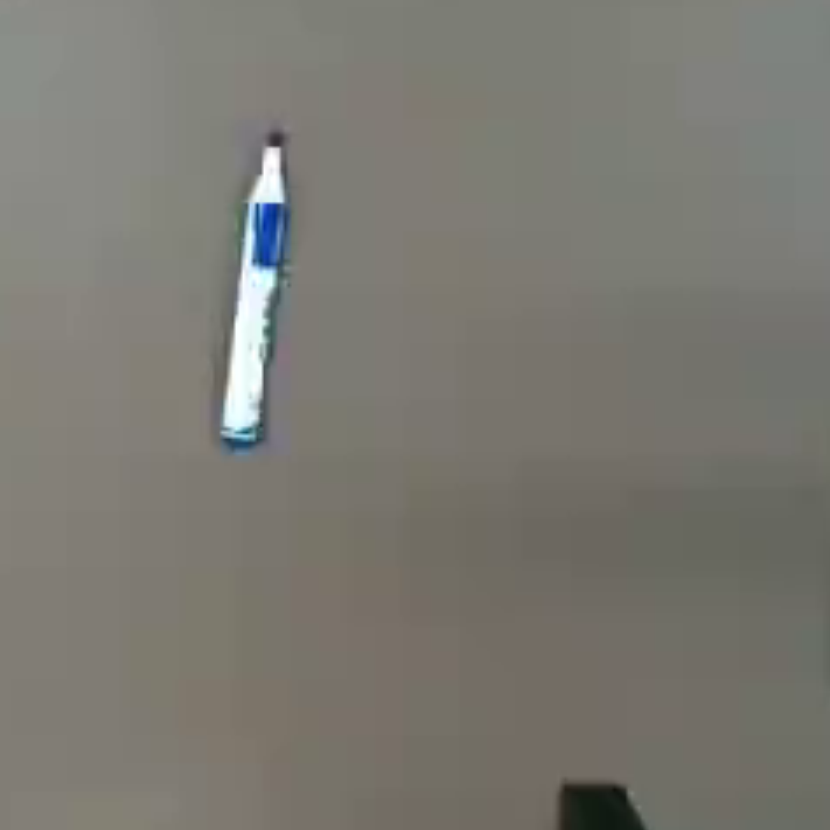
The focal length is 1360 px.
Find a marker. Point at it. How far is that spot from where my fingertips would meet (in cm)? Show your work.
Where the fingertips would meet: at (168, 803), depth ≈ 15.6 cm
Marker: at (271, 194), depth ≈ 58.7 cm
Ahead = object depth - fingertip depth = 58.7 - 15.6 = 43.1 cm
Right of the fingertips ≈ 2.2 cm
Down from the fingertips ≈ -12.3 cm
Straight-line distance = √(ahead² + right² + down²) = √(43.1² + 2.2² + (-12.3)²) = 44.9 cm
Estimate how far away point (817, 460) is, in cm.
59.6
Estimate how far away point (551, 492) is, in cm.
60.2
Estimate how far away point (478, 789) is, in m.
0.62
